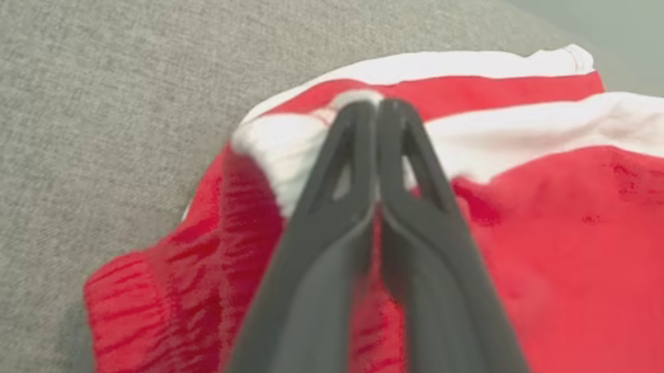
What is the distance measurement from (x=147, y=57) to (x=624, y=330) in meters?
0.194

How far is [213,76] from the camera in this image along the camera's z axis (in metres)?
0.212

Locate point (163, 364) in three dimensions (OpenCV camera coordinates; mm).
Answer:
(-36, 38, 143)

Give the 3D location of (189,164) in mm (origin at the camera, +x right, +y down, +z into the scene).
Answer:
(-43, -7, 192)

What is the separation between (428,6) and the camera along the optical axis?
0.304 m

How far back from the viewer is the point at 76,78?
0.187m

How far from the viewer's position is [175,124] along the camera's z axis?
0.642 ft

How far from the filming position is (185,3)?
0.222 meters

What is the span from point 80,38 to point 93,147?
1.56 inches

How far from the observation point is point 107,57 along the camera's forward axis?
0.641 feet

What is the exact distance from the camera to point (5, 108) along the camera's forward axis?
17.3cm

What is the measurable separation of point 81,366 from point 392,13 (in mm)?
199

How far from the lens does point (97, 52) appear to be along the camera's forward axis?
194 mm

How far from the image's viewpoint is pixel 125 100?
191mm

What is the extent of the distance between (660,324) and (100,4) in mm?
236

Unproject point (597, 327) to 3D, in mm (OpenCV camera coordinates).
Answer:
(93, 49, 223)
